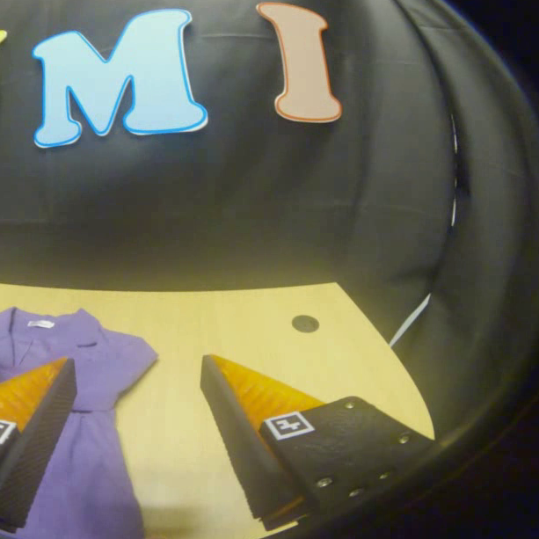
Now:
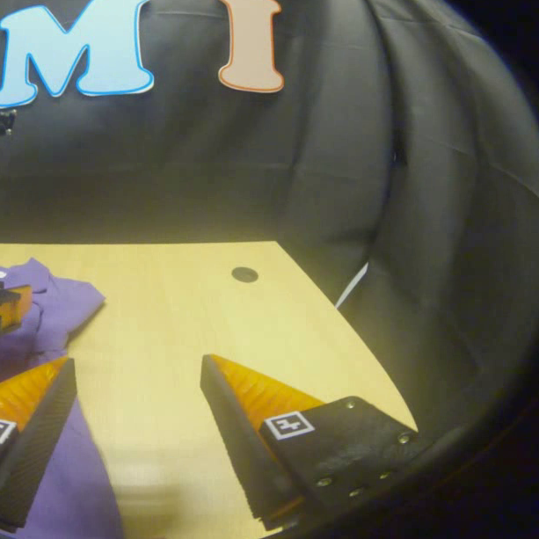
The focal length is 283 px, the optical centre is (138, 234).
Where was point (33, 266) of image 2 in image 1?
[83, 317]
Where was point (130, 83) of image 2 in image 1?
[182, 120]
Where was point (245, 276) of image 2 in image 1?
[306, 325]
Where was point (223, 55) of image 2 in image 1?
[278, 83]
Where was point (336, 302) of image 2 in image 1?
[390, 340]
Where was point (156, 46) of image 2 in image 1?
[205, 74]
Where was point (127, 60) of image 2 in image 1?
[176, 92]
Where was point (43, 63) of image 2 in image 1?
[85, 97]
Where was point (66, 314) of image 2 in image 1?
[116, 372]
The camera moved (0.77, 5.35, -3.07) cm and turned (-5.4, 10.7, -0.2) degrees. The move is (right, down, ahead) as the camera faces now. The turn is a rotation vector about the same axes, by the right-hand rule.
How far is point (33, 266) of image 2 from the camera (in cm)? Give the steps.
Same point in image 1: (83, 317)
Lens distortion: too large to triangulate
Depth ~ 46.7 cm
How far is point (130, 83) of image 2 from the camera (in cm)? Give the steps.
Same point in image 1: (182, 120)
Lens distortion: too large to triangulate
Depth ~ 45.7 cm
